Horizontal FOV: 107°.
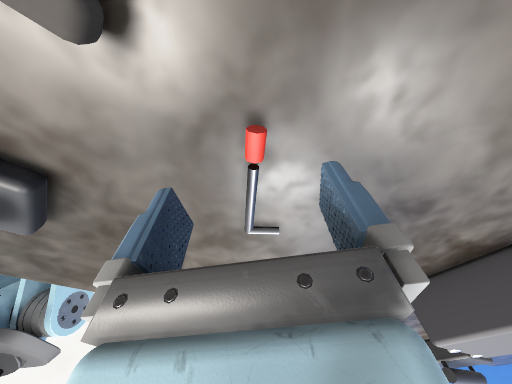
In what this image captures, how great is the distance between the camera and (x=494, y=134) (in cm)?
16.0

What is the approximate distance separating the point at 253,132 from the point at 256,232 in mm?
124

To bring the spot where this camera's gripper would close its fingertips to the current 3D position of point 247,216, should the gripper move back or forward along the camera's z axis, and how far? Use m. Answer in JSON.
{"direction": "forward", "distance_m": 0.072}

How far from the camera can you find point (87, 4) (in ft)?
0.282

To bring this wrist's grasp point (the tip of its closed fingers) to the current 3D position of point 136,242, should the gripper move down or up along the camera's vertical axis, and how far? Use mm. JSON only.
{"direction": "down", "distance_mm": 21}

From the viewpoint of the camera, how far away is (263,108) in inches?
5.55

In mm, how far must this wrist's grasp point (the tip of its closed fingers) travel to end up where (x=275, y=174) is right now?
57

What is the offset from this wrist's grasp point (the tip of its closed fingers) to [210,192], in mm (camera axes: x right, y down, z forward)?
(-42, -3, 61)

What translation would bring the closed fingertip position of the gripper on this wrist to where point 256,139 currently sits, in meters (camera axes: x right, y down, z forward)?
(0.005, -0.042, 0.008)

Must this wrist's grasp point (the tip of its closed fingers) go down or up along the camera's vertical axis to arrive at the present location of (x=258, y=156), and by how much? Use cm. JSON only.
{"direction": "up", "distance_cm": 3.1}

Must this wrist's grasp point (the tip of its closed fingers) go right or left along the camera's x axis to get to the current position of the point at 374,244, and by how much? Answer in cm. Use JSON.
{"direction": "right", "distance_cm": 4.8}

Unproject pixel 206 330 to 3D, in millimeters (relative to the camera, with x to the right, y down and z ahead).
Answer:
(-14, 38, 53)

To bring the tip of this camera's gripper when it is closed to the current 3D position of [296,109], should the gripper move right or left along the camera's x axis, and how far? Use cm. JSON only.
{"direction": "right", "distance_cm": 3.4}

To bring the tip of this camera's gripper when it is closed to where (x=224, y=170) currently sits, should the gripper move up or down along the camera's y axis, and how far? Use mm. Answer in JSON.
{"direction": "up", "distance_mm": 23}

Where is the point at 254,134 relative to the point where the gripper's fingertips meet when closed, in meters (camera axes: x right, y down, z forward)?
(0.003, -0.045, 0.006)

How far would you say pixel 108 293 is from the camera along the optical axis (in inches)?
2.61

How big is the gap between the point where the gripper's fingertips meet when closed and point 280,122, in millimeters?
64

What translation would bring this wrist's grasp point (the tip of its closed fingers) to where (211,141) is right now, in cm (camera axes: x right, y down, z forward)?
(-3.2, -4.5, 2.5)
